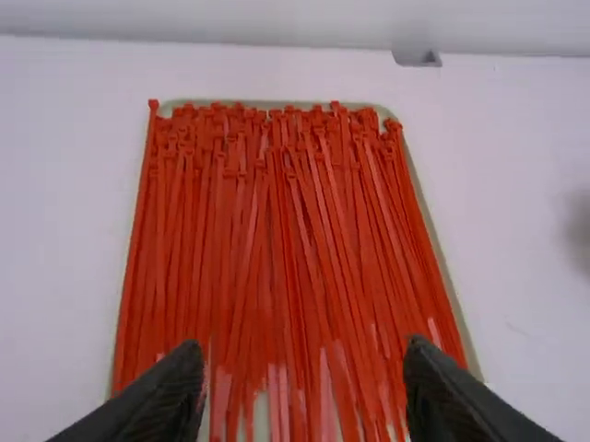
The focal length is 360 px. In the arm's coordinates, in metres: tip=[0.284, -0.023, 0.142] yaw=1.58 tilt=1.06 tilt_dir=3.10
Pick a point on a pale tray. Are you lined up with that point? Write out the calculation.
Pale tray: pixel (442, 261)
Where the gripper would land, going straight down: (278, 423)
Gap right in the image ≈ 0.138 m
Gap up in the image ≈ 0.126 m
Image right, in the arm's axes = (cos(yaw), sin(yaw)) = (cos(1.58), sin(1.58)) = (-0.009, 1.000)
Image up, in the arm's axes = (-sin(yaw), cos(yaw)) = (-1.000, -0.009)
Move = gap right · image right + gap up · image up = 0.138 · (-0.009, 1.000) + 0.126 · (-1.000, -0.009) = (-0.127, 0.137) m
Goal = tip + move = (0.284, -0.023) + (-0.127, 0.137) = (0.157, 0.114) m
Distance to move = √((-0.127)² + 0.137²) = 0.187 m
Lined up (within 0.02 m)? 0.187 ≥ 0.02, so no
